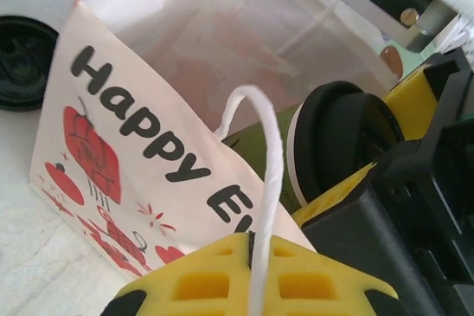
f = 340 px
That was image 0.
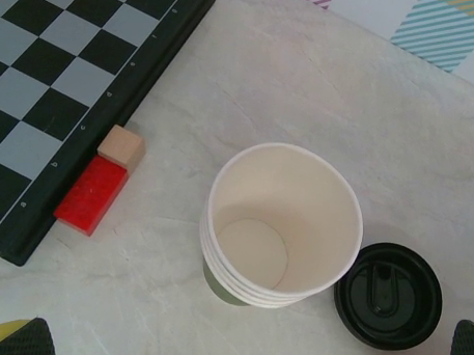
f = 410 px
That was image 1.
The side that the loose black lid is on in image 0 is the left.
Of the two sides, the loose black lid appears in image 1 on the right.
